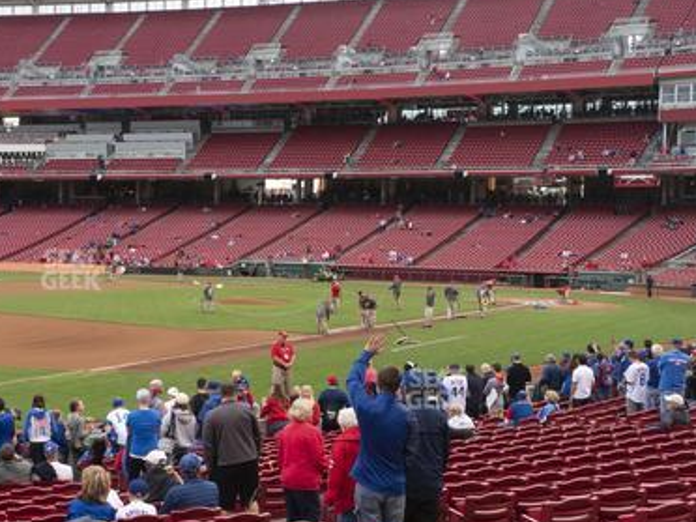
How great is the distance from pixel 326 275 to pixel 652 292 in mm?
19216

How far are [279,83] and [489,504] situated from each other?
72276 millimetres

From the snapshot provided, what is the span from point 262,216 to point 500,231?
19051 millimetres

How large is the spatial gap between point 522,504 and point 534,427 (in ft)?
25.8

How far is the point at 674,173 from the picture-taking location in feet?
216

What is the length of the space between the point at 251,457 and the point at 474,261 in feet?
173

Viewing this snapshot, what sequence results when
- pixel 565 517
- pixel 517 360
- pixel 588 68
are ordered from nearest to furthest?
pixel 565 517 → pixel 517 360 → pixel 588 68

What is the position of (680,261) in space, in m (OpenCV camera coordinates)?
(18.54, 0.05, 58.79)

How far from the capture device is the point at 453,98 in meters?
79.9

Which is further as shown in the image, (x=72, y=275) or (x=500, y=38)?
(x=500, y=38)

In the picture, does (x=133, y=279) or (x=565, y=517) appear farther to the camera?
(x=133, y=279)

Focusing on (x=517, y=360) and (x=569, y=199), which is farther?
(x=569, y=199)

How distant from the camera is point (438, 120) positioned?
264ft

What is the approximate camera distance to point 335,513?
11.3 meters

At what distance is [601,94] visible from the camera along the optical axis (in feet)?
249

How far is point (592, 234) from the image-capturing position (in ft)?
215

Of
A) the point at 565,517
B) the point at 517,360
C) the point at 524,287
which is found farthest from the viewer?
the point at 524,287

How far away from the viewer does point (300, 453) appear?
10.6m

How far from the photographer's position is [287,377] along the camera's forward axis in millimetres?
23622

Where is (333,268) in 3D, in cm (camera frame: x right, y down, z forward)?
(-94, 50, 6598)

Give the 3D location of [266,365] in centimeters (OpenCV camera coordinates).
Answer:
(-252, 325, 3116)

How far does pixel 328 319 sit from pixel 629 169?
1275 inches

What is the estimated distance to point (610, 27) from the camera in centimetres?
7491
